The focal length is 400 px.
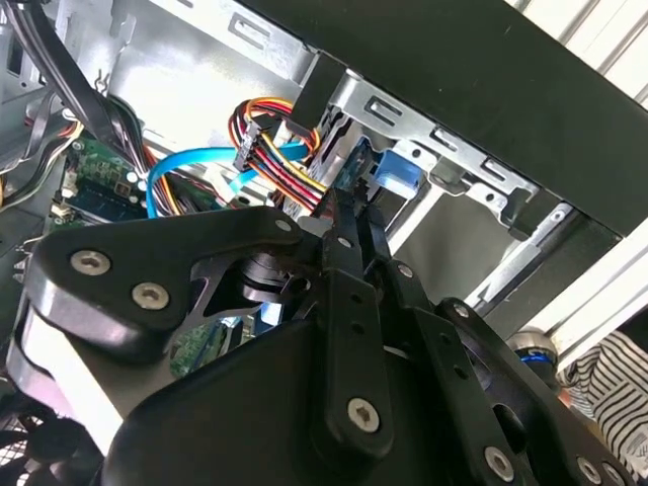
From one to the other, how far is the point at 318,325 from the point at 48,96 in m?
0.205

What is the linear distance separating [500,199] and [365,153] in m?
0.056

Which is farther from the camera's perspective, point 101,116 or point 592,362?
point 592,362

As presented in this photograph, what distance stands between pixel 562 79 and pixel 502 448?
0.343 ft

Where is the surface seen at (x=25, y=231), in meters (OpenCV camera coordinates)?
(-0.235, -0.008, 0.316)

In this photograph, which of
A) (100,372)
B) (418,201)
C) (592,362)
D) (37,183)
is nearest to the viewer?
(100,372)

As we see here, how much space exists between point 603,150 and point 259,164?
0.118 m

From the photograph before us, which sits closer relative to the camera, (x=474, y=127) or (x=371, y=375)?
(x=371, y=375)

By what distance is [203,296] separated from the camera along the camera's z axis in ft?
0.304

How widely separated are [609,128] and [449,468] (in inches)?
4.60

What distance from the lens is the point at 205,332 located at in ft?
1.291

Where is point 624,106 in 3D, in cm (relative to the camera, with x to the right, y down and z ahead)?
(9.3, -4.1, 12.2)

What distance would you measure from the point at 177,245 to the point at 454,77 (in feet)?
0.298

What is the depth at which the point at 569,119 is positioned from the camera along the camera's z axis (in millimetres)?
124

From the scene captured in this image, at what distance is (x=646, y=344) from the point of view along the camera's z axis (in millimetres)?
648

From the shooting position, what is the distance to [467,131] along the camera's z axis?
0.413 feet

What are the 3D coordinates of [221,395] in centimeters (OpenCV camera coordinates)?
(-1.6, 2.4, 6.3)

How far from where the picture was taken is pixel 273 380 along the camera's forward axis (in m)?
0.070

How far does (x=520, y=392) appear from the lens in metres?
0.096

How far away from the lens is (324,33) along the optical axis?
112 mm

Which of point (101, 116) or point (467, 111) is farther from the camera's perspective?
point (101, 116)

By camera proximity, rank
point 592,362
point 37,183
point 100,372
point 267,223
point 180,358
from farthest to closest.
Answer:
point 592,362 → point 180,358 → point 37,183 → point 267,223 → point 100,372

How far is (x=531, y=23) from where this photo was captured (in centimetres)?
11.0
